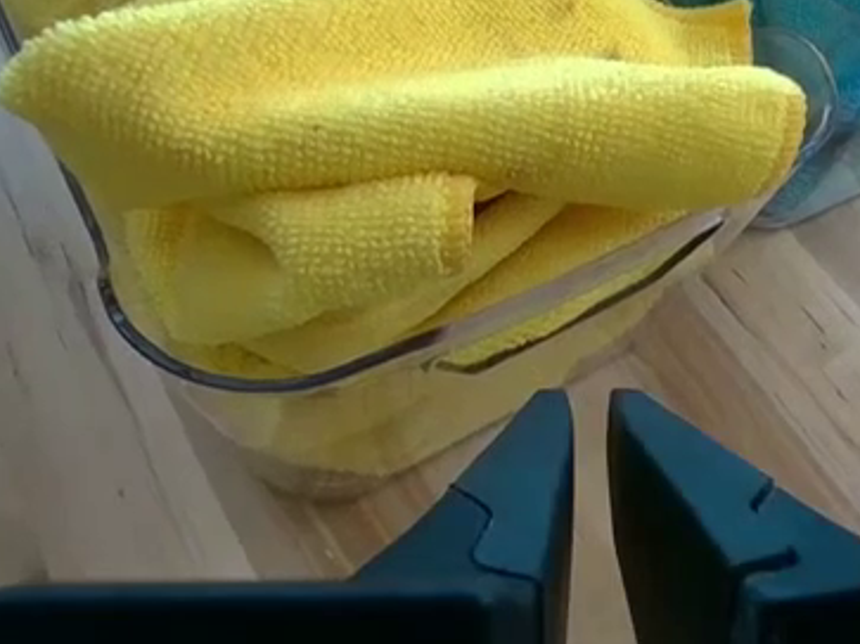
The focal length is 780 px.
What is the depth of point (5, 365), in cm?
23.1
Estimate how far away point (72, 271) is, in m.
0.251
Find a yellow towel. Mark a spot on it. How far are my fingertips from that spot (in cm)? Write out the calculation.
Where the fingertips would meet: at (600, 426), depth ≈ 10.9 cm
Yellow towel: at (318, 65), depth ≈ 14.5 cm
Ahead = object depth − fingertip depth = 14.5 − 10.9 = 3.6 cm
Right of the fingertips ≈ -4.9 cm
Down from the fingertips ≈ -6.2 cm
Distance = √(ahead² + right² + down²) = √(3.6² + (-4.9)² + (-6.2)²) = 8.7 cm
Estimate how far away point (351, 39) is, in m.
0.148
